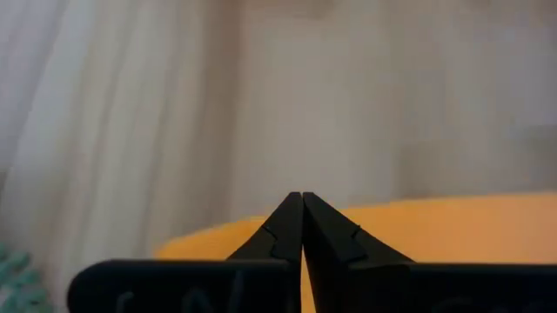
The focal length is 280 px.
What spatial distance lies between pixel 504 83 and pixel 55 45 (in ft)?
1.068

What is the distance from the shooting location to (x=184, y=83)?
7.65 inches

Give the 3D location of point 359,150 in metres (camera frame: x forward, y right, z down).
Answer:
(0.184, 0.051, -0.005)

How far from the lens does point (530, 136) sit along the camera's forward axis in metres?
0.190

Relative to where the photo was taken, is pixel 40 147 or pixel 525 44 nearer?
pixel 40 147

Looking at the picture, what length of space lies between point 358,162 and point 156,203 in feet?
0.420

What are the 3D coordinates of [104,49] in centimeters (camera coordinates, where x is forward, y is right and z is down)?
(20.0, -12.7, -7.8)

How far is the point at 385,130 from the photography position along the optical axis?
7.41 inches

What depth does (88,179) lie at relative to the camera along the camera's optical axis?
0.566 ft

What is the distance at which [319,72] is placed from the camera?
200mm

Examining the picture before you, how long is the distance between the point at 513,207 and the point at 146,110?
9.58 inches

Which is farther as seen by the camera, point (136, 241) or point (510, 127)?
point (510, 127)

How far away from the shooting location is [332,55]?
20.5 cm

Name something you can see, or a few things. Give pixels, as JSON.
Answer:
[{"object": "orange cloth", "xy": [452, 226]}]

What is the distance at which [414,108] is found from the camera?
19.4 centimetres

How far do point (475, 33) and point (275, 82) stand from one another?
0.529 ft

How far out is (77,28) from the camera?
0.673 ft
